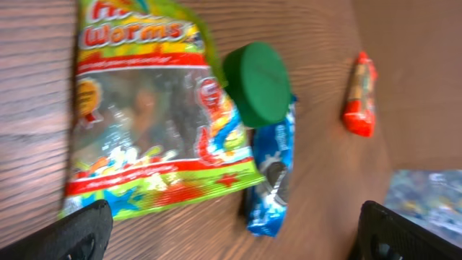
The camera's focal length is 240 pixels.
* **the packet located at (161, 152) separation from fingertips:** 8.5 cm
